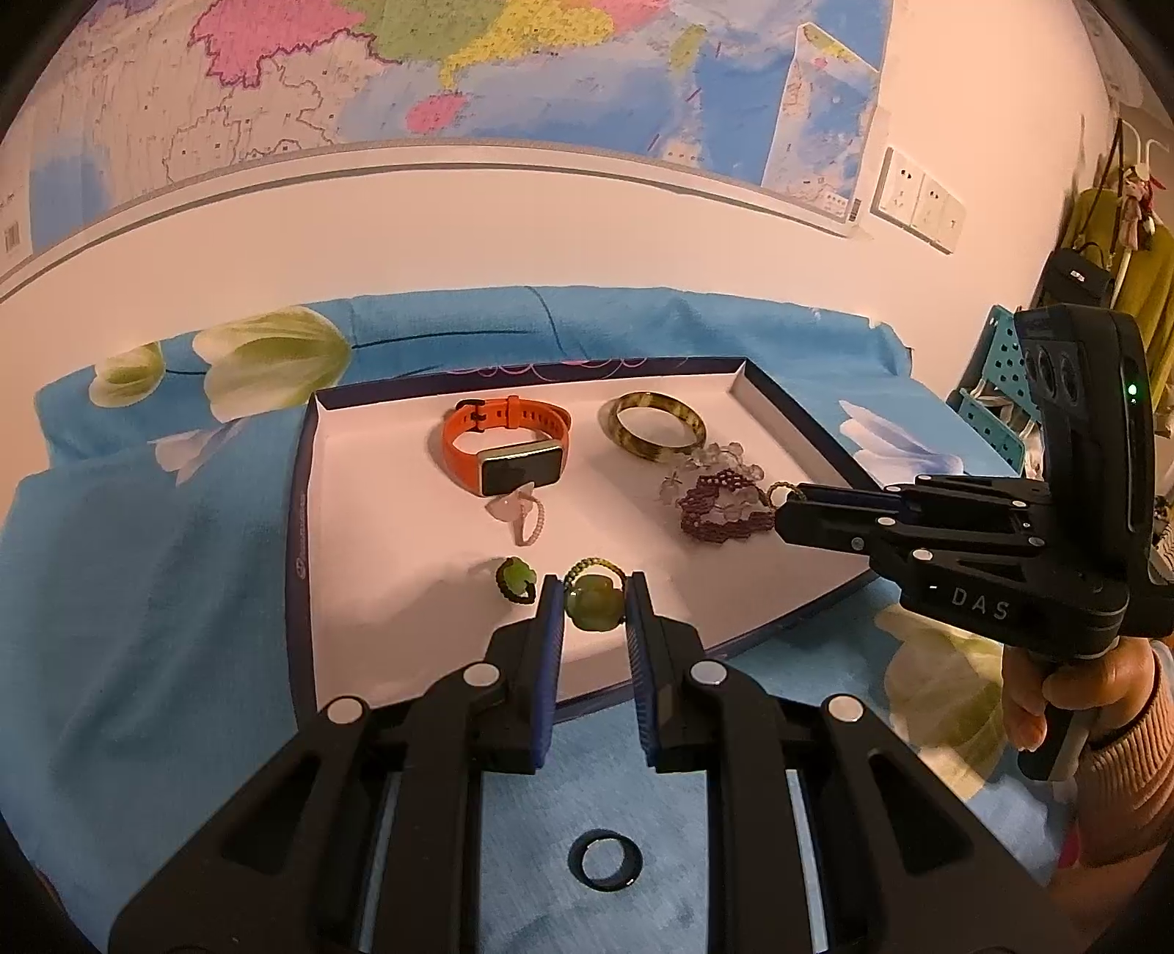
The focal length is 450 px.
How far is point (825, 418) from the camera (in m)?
0.34
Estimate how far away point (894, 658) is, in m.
0.18
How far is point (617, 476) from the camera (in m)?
0.24
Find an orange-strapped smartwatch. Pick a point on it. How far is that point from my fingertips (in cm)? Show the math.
Where the fingertips would meet: at (590, 590), depth: about 13.1 cm
Orange-strapped smartwatch: at (495, 472), depth: about 20.6 cm
Forward = object depth - fingertip depth = 20.6 - 13.1 = 7.5 cm
Right of the fingertips: about -4.4 cm
Down from the fingertips: about -3.5 cm
Distance = sqrt(forward^2 + right^2 + down^2) = sqrt(7.5^2 + (-4.4)^2 + (-3.5)^2) = 9.4 cm
